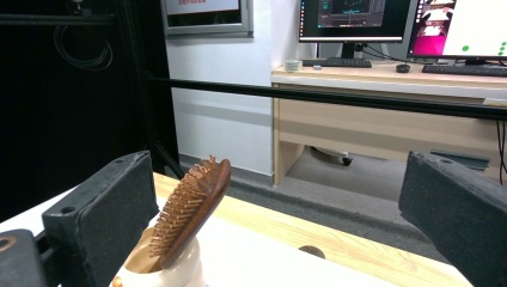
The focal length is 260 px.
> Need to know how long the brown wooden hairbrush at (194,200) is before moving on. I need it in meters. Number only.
0.124
